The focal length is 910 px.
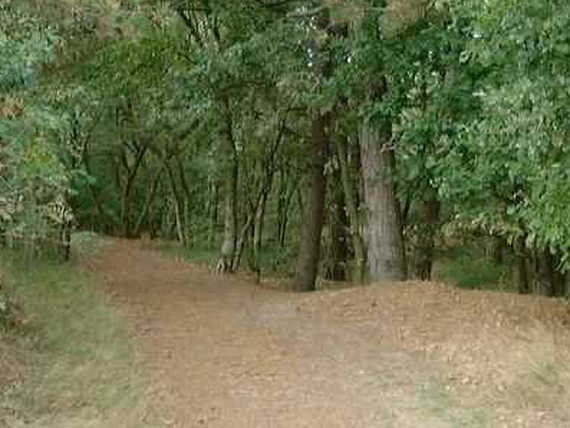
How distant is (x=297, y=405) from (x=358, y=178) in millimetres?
11390

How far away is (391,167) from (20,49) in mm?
7339

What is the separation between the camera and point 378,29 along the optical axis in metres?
12.1

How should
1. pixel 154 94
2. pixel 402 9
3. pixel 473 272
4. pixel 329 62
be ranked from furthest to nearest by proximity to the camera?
pixel 473 272 → pixel 154 94 → pixel 329 62 → pixel 402 9

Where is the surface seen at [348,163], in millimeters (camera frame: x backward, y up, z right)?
(-17495, 987, 1225)

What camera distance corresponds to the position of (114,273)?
681 inches

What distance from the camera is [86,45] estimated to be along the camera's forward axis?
11695mm

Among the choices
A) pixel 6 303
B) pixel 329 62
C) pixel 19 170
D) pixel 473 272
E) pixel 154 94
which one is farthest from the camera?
pixel 473 272

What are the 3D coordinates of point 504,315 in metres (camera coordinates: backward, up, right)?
(-10.54, -1.18, 2.56)

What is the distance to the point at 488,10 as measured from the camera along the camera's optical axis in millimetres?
8045

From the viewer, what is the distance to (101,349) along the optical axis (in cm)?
923

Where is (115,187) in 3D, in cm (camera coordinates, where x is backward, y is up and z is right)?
(-3560, 105, -652)

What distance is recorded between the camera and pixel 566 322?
10.1m

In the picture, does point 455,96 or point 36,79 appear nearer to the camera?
point 36,79

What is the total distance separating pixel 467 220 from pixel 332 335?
4044 mm

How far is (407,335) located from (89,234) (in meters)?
3.81

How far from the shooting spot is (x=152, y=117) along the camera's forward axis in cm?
1574

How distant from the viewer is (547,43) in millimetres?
7295

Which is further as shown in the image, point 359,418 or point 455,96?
point 455,96

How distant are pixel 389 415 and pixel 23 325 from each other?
3915 mm

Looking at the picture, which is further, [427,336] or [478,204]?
[478,204]

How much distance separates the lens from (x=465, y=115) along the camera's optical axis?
435 inches

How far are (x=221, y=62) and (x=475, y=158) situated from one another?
15.7ft
